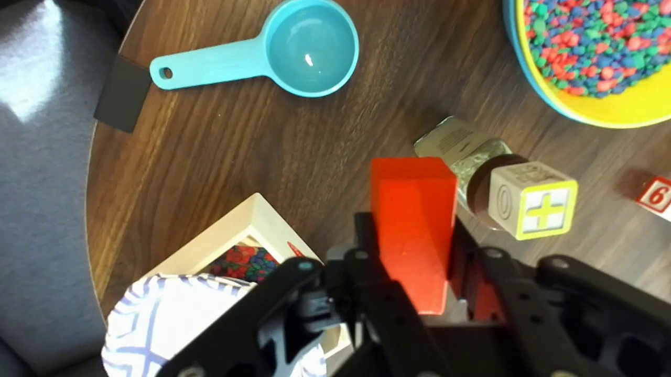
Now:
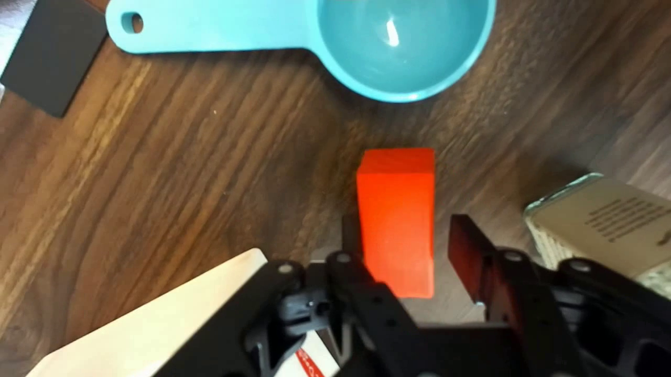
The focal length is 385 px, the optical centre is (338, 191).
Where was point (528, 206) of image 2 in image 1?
[416, 142]
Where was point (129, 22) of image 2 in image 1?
[163, 73]
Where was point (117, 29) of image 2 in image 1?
[157, 77]
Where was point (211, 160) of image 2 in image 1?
[221, 143]
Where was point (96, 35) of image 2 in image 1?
[145, 82]
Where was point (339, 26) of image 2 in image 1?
[280, 59]
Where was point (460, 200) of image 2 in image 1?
[375, 145]
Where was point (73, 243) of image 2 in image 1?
[148, 206]
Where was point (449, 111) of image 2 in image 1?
[357, 93]
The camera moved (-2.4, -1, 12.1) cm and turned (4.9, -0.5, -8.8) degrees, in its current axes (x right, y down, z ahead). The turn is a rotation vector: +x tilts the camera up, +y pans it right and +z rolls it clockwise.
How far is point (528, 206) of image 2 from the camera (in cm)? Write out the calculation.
Match in image 1: (416, 142)
Lens distortion: small
Without the rotation = (416, 142) rotated by (-4.9, 0.5, 8.8) degrees = (423, 188)
Parallax in x = 423 − 528 = -105 px
Pixels from centre = 423 − 338 = 85 px
Depth = (focal length × move right − pixels from centre × move ahead) ÷ parallax = (385 × (-2.4) − 85 × 12.1) ÷ (-105) = (-924 − 1028.5) ÷ (-105) = -1952.5 ÷ (-105) = 18.6 cm
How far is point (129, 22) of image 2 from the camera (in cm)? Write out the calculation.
Match in image 1: (163, 73)
Lens distortion: small
Without the rotation = (163, 73) rotated by (-4.9, 0.5, 8.8) degrees = (188, 84)
Parallax in y = 84 − 22 = 62 px
Pixels from centre = 84 − 191 = -107 px
Depth = (focal length × move down − pixels from centre × move ahead) ÷ parallax = (385 × (-1) − (-107) × 12.1) ÷ 62 = (-385 − (-1294.7)) ÷ 62 = 909.7 ÷ 62 = 14.7 cm
